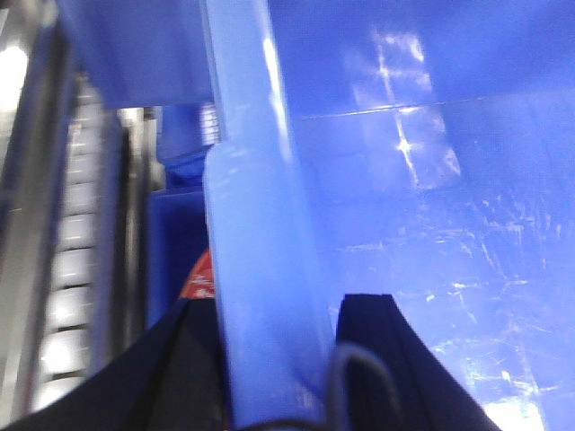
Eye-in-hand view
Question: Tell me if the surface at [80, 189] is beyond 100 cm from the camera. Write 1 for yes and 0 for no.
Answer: 0

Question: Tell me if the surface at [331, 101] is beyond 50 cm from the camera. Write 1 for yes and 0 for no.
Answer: 0

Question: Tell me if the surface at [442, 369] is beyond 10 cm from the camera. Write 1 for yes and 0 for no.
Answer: 0

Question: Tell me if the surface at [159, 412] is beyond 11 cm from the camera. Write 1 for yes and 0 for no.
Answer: 0

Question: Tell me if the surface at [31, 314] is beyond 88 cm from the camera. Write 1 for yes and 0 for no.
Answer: 0

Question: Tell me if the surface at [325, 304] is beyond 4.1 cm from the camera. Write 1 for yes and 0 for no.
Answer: 1

